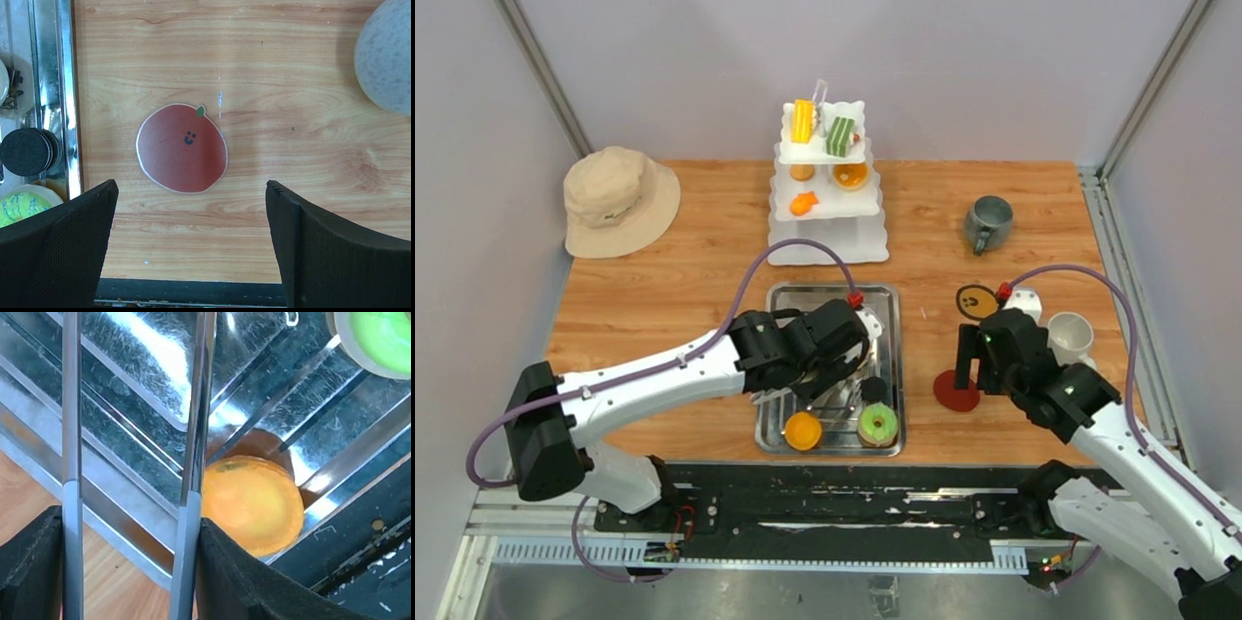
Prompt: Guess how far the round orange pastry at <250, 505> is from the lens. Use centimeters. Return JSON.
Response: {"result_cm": 25.7}

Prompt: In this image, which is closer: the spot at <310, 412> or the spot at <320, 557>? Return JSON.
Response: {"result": "spot at <310, 412>"}

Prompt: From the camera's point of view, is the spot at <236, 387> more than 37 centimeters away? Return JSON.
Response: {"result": false}

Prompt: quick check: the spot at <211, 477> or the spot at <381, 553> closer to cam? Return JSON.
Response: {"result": "spot at <211, 477>"}

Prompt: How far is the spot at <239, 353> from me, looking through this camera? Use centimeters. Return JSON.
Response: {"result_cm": 25.3}

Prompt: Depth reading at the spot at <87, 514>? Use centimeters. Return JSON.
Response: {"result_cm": 28.6}

